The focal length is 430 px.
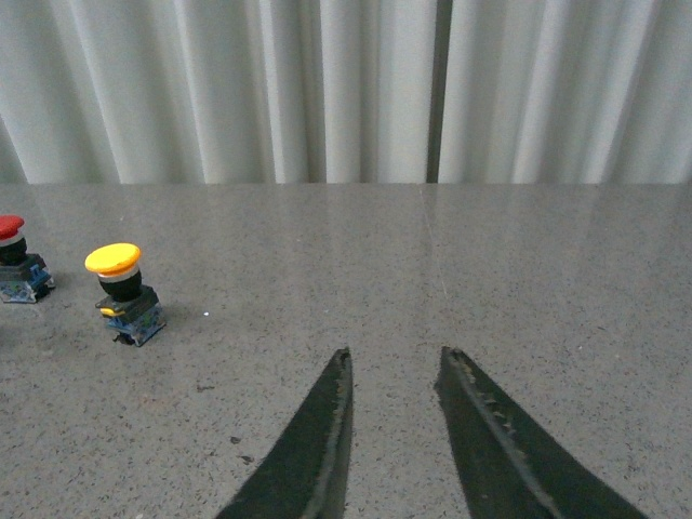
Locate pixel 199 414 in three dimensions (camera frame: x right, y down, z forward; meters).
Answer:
(-0.099, 0.101, 0.289)

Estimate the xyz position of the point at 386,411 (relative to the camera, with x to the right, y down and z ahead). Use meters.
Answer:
(0.027, 0.099, 0.290)

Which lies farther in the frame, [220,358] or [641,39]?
[641,39]

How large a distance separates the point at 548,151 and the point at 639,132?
0.14 m

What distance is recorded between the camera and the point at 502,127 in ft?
2.16

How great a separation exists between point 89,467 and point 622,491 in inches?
12.18

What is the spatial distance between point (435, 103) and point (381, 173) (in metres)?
0.14

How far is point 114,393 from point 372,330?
0.658 ft

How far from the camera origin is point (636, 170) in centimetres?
68.5

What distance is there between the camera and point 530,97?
625 millimetres

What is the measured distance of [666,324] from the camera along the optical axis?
36.8cm

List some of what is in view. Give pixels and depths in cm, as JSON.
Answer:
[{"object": "yellow button", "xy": [122, 292], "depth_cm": 32.5}]

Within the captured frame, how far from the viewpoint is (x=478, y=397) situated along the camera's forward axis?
3.08 inches

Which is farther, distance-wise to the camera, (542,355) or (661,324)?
(661,324)

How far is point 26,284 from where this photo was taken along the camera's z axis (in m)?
0.39

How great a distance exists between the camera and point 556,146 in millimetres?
670

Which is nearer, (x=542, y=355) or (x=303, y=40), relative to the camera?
(x=542, y=355)

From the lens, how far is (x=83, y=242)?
0.51 meters
